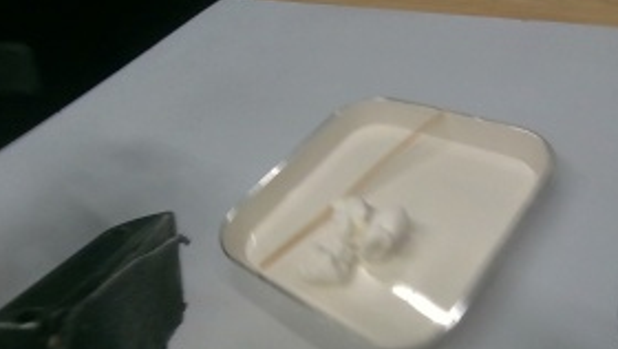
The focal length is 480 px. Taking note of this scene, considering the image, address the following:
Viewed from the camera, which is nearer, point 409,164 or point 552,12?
point 409,164

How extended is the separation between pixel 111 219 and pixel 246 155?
0.109m

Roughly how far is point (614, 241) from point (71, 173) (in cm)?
41.7

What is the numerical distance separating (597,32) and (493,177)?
0.162 meters

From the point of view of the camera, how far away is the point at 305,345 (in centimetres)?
23.0

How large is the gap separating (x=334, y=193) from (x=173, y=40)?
0.381m

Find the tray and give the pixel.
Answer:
[250, 252]

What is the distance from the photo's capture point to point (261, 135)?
0.379 meters

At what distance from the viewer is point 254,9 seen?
0.581m

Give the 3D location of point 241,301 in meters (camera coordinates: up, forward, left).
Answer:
(-0.070, 0.264, 0.036)

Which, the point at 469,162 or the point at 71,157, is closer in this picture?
the point at 469,162

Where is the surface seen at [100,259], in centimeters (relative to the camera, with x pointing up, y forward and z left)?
(-1.3, 7.4, 3.1)

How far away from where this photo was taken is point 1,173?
1.593 ft

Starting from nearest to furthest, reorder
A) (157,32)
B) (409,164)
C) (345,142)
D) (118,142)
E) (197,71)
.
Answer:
(409,164)
(345,142)
(118,142)
(197,71)
(157,32)

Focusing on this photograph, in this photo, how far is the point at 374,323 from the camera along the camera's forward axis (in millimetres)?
223

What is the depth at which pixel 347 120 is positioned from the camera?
0.335 metres

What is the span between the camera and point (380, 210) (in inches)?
10.86

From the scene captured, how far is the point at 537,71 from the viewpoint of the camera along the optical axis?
323 millimetres
